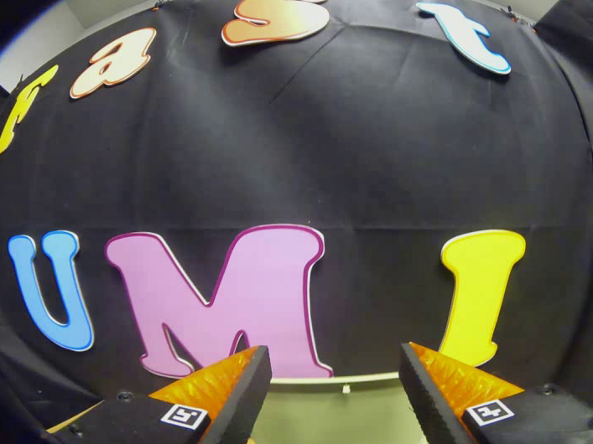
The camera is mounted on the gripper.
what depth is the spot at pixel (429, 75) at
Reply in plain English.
Roughly 13.2 in from the viewpoint.
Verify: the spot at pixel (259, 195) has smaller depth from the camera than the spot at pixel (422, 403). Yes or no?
No.
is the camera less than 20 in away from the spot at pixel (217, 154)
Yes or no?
Yes.
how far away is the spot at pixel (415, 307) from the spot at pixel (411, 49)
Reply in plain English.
My estimate is 18.7 in.
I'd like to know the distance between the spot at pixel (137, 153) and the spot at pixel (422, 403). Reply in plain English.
Approximately 18.0 in.
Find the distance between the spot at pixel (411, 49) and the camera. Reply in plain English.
13.2 in or so.
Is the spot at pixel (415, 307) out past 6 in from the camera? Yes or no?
Yes.
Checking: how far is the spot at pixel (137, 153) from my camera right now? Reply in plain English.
The camera is 14.0 in from the spot at pixel (137, 153).
